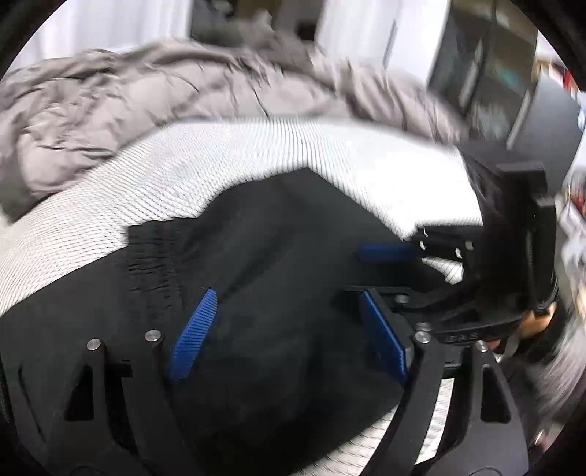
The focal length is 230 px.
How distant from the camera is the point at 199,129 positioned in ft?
1.610

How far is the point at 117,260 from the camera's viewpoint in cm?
21.5

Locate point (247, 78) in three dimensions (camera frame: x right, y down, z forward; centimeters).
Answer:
(-10.6, -43.3, 51.3)

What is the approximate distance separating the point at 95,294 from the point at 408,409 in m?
0.281

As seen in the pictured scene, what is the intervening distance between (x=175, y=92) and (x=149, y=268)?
48.1 centimetres

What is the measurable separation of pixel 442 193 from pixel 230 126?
0.593 meters

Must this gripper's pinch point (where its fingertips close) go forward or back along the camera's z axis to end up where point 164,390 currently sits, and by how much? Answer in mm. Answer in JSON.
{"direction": "back", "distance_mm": 82}

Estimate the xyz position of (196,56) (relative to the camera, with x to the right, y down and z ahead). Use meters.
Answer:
(-0.251, -0.502, 0.449)

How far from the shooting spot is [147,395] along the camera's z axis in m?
0.044

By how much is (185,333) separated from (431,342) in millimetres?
94

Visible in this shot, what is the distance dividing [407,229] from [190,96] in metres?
0.588

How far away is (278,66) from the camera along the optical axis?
52.6 cm

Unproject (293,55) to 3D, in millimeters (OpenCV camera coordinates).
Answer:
(22, -535, 520)

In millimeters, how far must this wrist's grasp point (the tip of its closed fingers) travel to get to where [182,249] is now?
159

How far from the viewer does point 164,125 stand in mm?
462

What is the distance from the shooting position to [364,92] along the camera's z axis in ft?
1.705

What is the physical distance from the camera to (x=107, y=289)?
0.621 feet

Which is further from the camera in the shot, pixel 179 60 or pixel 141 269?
pixel 179 60

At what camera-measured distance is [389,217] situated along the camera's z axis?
392mm

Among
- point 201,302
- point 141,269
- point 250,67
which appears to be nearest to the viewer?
point 201,302

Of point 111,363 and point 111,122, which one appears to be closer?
point 111,363

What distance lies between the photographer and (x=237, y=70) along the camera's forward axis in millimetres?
502

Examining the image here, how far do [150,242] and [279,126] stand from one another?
0.445 m

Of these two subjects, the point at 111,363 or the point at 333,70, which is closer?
the point at 111,363

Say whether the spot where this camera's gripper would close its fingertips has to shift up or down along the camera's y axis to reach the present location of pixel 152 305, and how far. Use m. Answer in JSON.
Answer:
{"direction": "down", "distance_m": 0.034}

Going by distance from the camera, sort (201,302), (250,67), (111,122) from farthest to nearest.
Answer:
(250,67) > (111,122) > (201,302)

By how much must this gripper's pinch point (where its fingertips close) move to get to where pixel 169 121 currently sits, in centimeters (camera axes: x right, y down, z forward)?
(-29.3, -32.2, 33.5)
